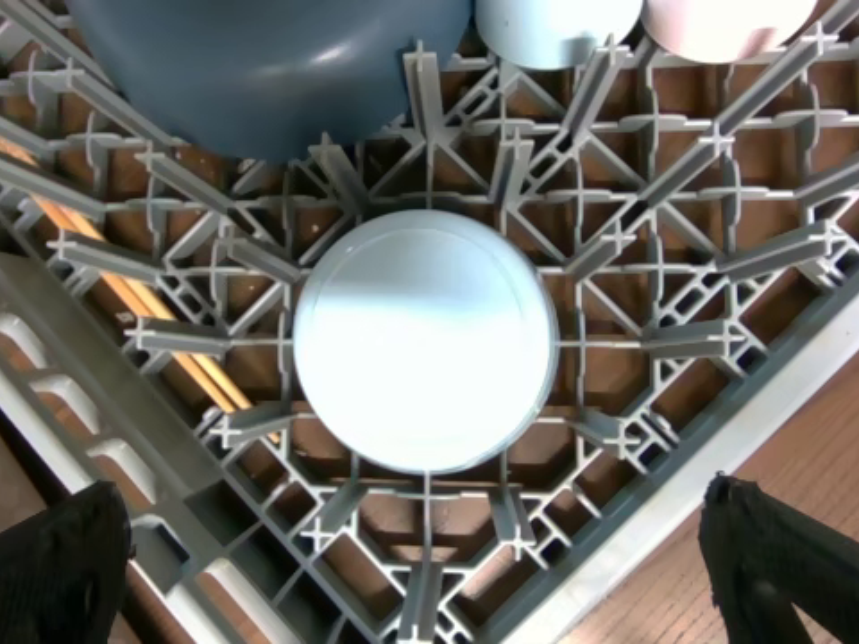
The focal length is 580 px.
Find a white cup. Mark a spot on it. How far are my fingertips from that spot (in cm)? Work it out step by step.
Where the fingertips would meet: pixel (401, 532), depth ~ 9.5 cm
White cup: pixel (544, 34), depth ~ 24.8 cm
Ahead = object depth - fingertip depth = 24.8 - 9.5 = 15.3 cm
Right of the fingertips ~ 6.1 cm
Down from the fingertips ~ -15.7 cm
Straight-line distance = sqrt(ahead**2 + right**2 + down**2) = sqrt(15.3**2 + 6.1**2 + (-15.7)**2) = 22.8 cm
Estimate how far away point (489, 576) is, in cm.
29.9
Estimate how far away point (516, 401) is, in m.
0.22
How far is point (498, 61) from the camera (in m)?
0.30
